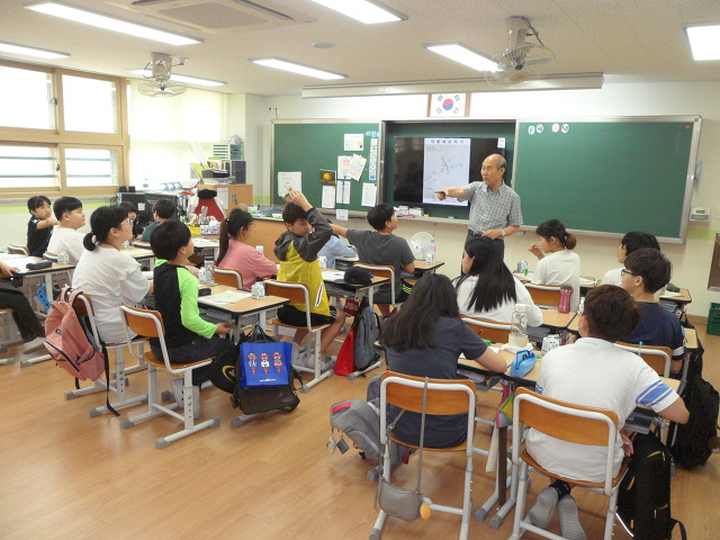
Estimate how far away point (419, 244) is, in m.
6.988
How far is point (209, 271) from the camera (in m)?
4.328
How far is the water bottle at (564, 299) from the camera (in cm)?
362.3
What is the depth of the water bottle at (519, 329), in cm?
301.1
